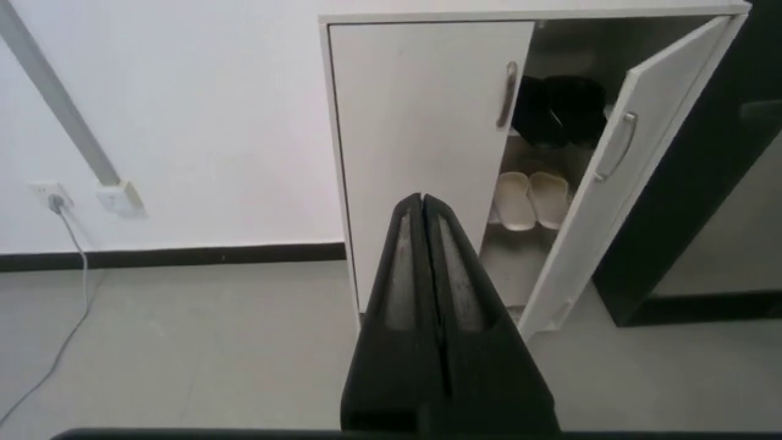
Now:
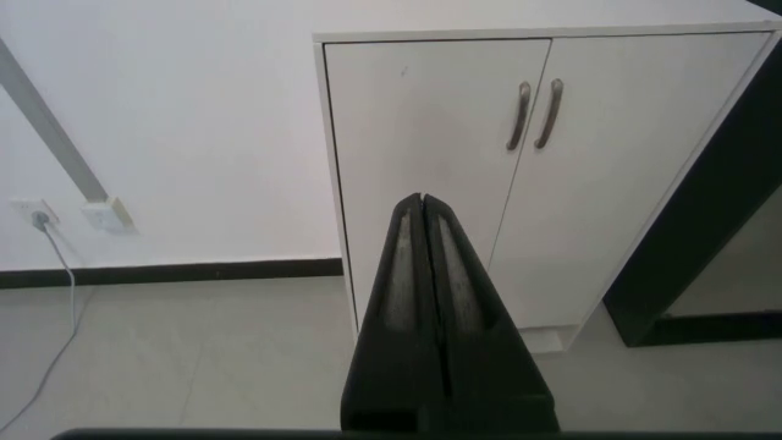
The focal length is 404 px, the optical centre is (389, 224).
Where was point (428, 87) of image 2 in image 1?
[423, 66]
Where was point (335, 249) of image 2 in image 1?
[338, 234]
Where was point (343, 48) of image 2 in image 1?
[348, 29]
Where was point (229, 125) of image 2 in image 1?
[237, 111]
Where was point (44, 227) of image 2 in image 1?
[59, 210]
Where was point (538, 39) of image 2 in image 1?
[523, 21]
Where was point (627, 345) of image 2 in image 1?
[617, 324]
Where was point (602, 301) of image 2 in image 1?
[591, 279]
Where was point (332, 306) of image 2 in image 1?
[334, 288]
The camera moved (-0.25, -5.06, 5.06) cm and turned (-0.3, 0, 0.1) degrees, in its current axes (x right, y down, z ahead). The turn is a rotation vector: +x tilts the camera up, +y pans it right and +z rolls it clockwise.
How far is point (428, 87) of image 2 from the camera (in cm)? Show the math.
Same point in image 1: (423, 66)
Lens distortion: small
Without the rotation = (423, 66) rotated by (0.3, 0, -0.1) degrees = (423, 63)
Shift in y = 63 - 87 = -24 px
Pixels from centre = 63 - 224 = -161 px
Depth = (focal length * move down - pixels from centre * move ahead) / shift = (404 * (-5.06) - (-161) * 5.06) / (-24) = (-2044.24 - (-814.66)) / (-24) = -1229.58 / (-24) = 51.2 cm
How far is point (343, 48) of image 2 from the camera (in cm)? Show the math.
Same point in image 1: (348, 29)
Lens distortion: small
Without the rotation = (348, 29) rotated by (0.3, 0, -0.1) degrees = (348, 26)
Shift in y = 26 - 48 = -22 px
Pixels from centre = 26 - 224 = -198 px
Depth = (focal length * move down - pixels from centre * move ahead) / shift = (404 * (-5.06) - (-198) * 5.06) / (-22) = (-2044.24 - (-1001.88)) / (-22) = -1042.36 / (-22) = 47.4 cm
